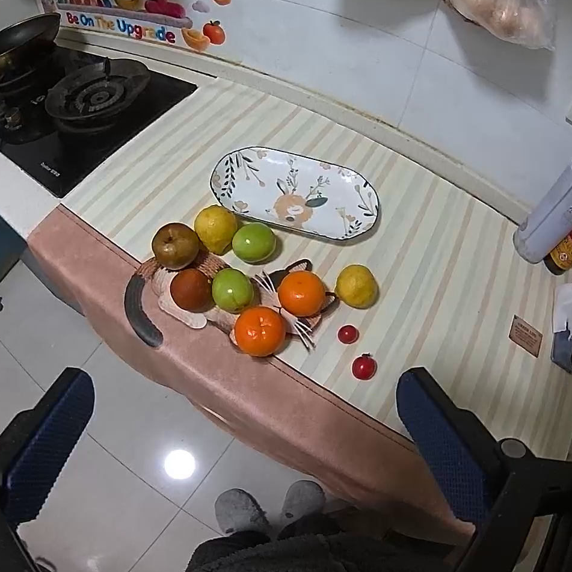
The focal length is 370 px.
Would a rightward swipe starting at the lemon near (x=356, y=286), as seen by the camera, head toward the citrus fruit near (x=259, y=329)?
No
If the floral oval plate near (x=279, y=188) rested centered on top of the lemon, would it hide the lemon from a camera looking straight down?
Yes
Which way, right or left, should the view swing so the shot moves off the lemon and onto the citrus fruit near (x=259, y=329)?
Left
Answer false or true: the lemon would be the shorter one if set beside the floral oval plate near (x=279, y=188).
True
